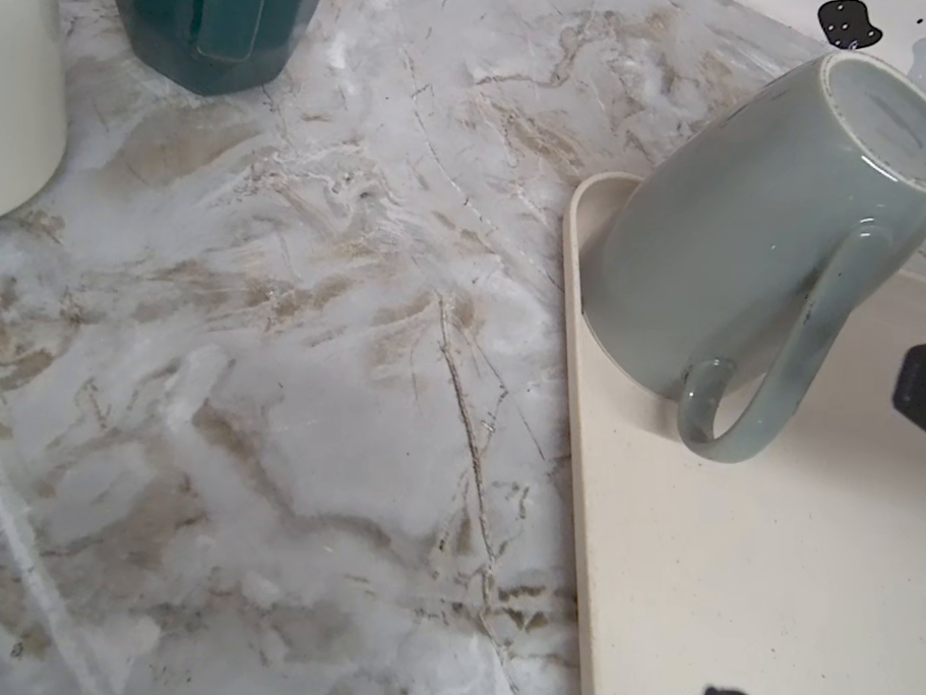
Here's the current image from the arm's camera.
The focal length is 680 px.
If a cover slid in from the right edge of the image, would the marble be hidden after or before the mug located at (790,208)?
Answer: After
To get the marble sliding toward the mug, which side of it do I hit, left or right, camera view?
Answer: Left
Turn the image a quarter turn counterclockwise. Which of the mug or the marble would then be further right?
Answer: The marble
